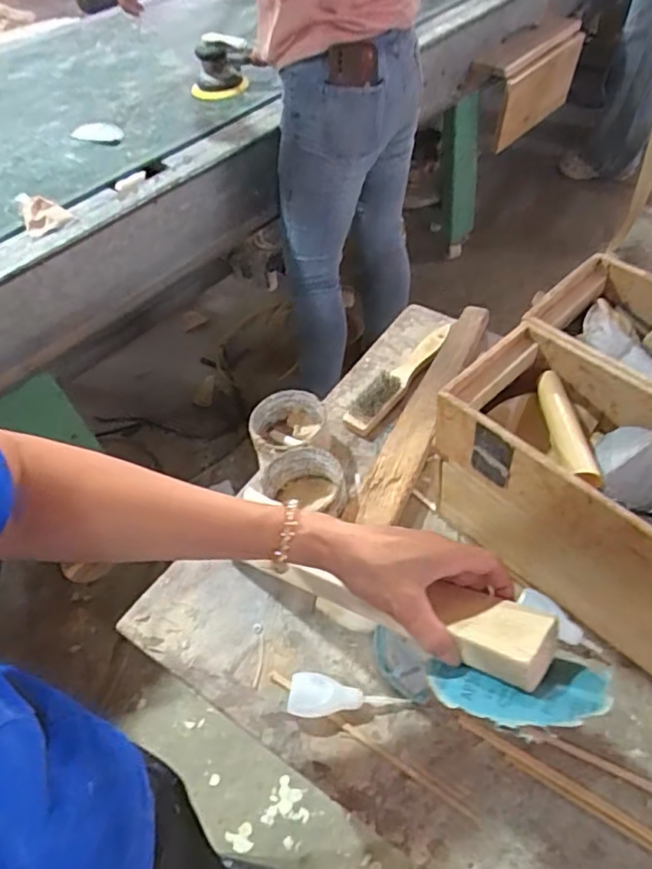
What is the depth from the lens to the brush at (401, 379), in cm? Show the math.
Opposite edges: (447, 323), (354, 434)
True size across the view ≈ 17.2 cm
Apparent size = sqrt((447 - 354)^2 + (434 - 323)^2) = 145 px
Focal length ≈ 590 px
Distance = focal length * true size / apparent size = 590 * 17.2 / 145 = 70.0 cm
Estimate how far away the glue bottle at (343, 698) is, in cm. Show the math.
Opposite edges: (286, 703), (411, 703)
True size across the view ≈ 10.5 cm
Apparent size = 411 - 286 = 125 px
Distance = focal length * true size / apparent size = 590 * 10.5 / 125 = 49.6 cm
